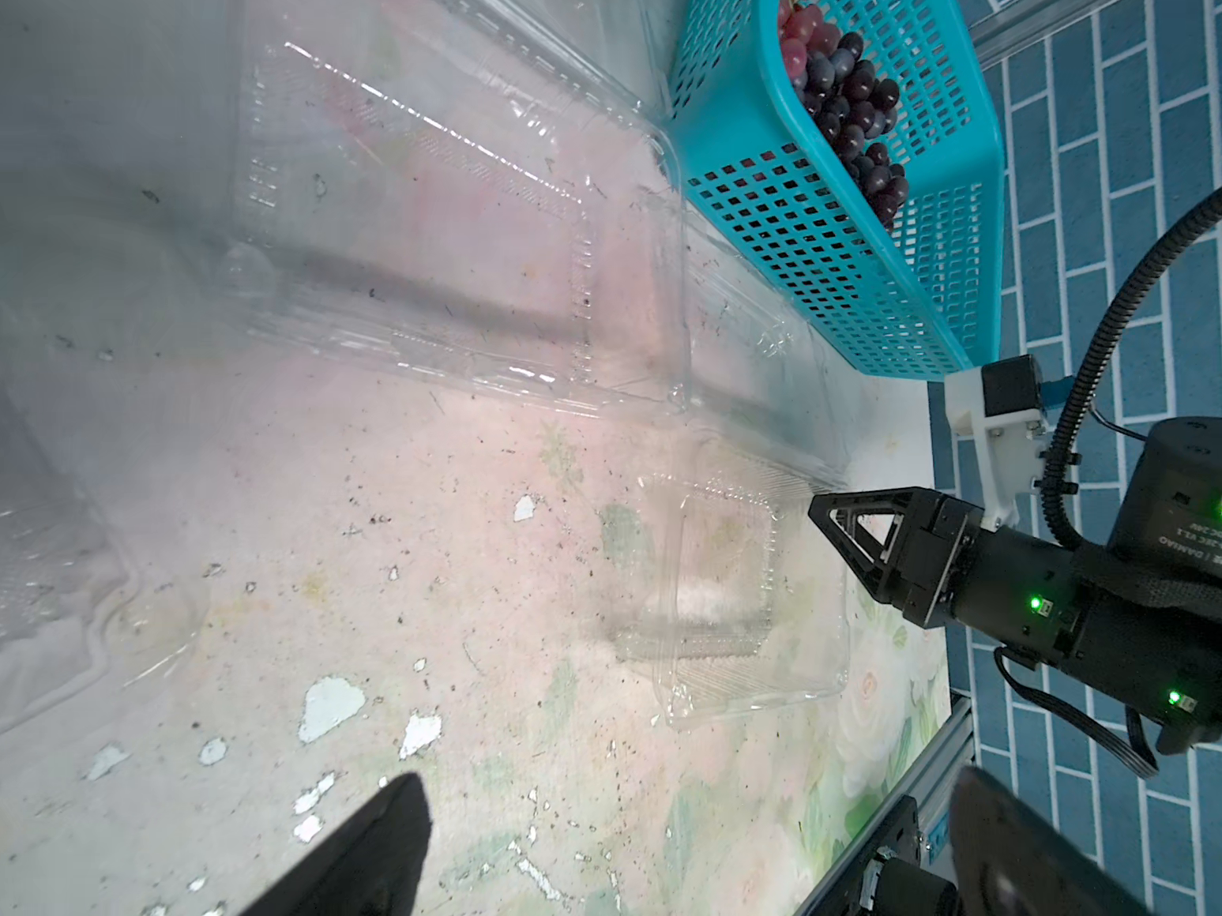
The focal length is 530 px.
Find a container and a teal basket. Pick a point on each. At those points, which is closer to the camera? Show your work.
Container: pixel (455, 219), depth ≈ 22.6 cm
Teal basket: pixel (897, 295), depth ≈ 33.7 cm
Compare the depths: 22.6 < 33.7
Closer: container
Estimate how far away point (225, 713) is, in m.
0.167
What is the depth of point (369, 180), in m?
0.203
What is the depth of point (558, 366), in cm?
25.9
